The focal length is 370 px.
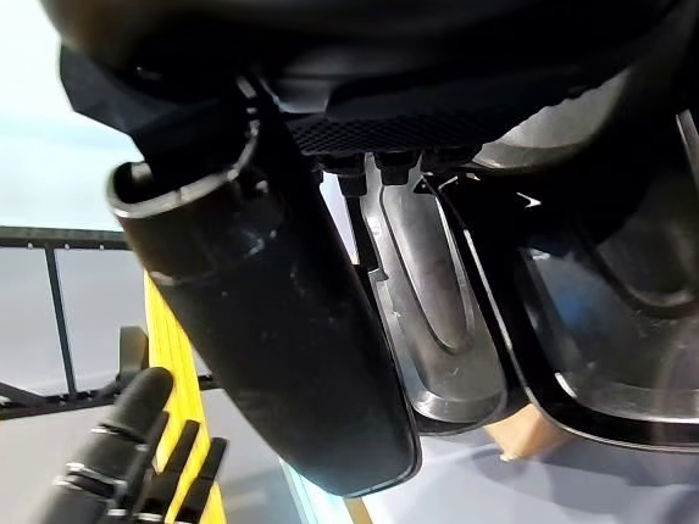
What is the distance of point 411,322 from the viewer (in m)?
0.297

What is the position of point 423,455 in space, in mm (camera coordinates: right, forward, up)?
(53, 257, -139)

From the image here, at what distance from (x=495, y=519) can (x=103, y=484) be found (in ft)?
0.705

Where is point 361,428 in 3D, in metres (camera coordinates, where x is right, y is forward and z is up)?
(0.003, 0.077, -0.036)

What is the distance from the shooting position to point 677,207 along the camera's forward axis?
156mm

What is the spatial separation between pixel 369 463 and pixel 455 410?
0.603 ft

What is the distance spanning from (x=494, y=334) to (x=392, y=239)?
5.67 inches

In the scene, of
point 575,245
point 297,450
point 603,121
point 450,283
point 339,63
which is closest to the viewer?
point 339,63

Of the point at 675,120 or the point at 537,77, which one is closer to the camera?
the point at 537,77

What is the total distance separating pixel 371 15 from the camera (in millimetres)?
47

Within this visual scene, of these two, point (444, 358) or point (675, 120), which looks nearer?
point (675, 120)

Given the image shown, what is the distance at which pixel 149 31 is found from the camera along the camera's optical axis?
4.7cm

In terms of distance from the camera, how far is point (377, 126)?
6.8 cm

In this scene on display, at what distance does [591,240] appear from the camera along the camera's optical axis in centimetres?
18.4

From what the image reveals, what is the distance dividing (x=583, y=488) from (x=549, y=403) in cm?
11.3

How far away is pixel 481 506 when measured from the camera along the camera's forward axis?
22.6cm

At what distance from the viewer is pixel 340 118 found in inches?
2.54

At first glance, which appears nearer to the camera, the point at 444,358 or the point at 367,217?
the point at 444,358

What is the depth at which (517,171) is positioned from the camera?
18.6 centimetres

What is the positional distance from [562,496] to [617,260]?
0.166 meters

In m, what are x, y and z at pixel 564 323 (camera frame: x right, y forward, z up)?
(0.113, 0.191, -0.032)

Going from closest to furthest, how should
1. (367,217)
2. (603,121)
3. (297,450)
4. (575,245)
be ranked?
(297,450)
(603,121)
(575,245)
(367,217)

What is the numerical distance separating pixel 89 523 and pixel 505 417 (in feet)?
0.673
